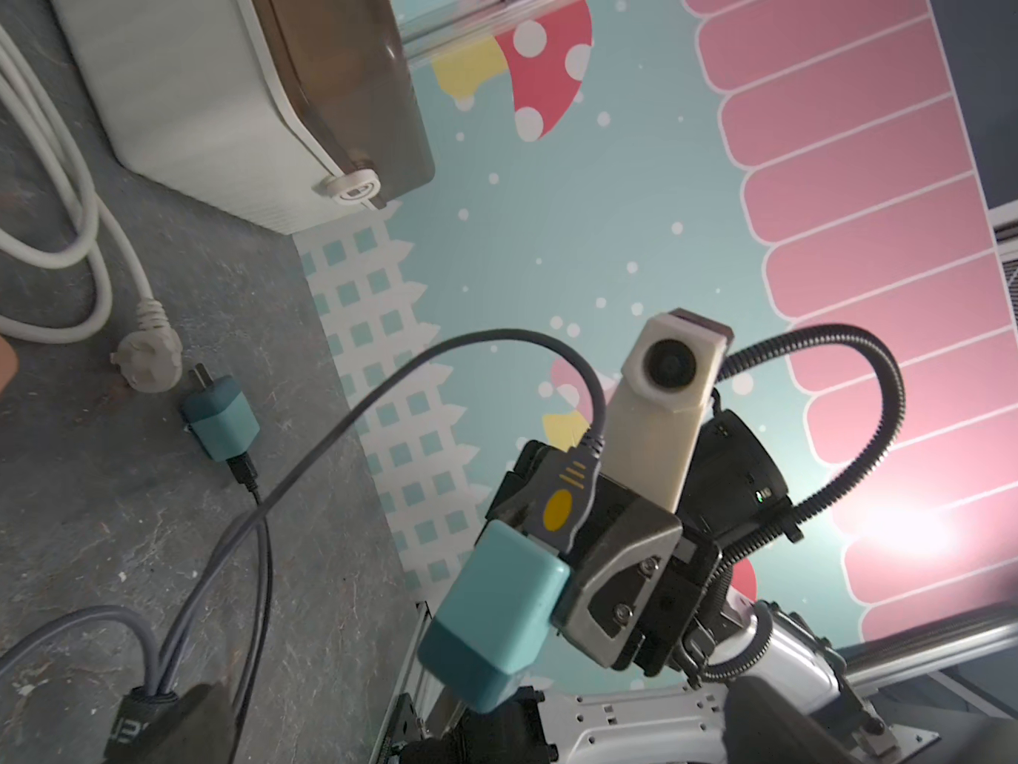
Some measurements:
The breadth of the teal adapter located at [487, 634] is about 1.2 inches.
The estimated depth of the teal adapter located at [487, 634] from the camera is 5.5 inches.
